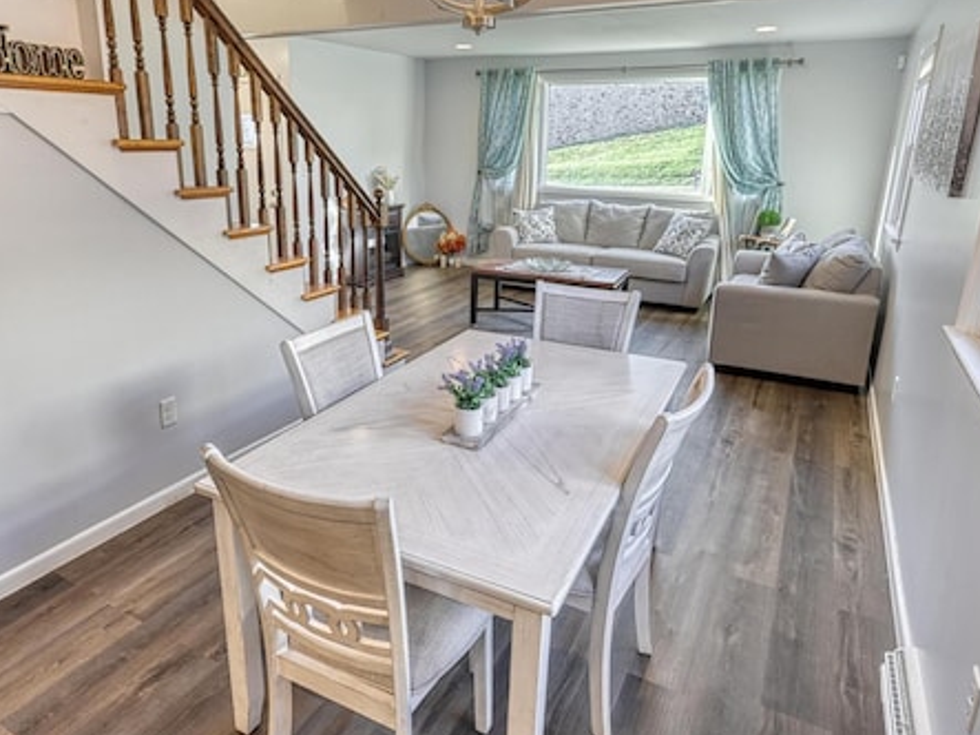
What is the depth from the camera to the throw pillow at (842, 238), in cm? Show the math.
Edge pixels: (820, 241), (860, 233)
Actual size across the line of sight ~ 29.3 cm
Size in pixels = sqrt((860 - 820)**2 + (241 - 233)**2) = 41 px
Focal length ~ 650 px
Depth = focal length * actual size / size in pixels = 650 * 29.3 / 41 = 464.5 cm
